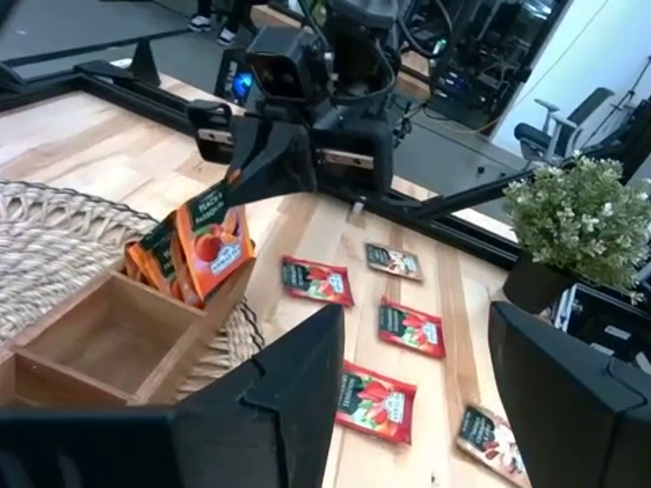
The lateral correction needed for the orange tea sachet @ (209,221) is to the left.
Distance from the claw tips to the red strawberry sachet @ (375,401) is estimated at twenty-eight centimetres.
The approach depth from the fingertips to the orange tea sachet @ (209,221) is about twenty-one centimetres.
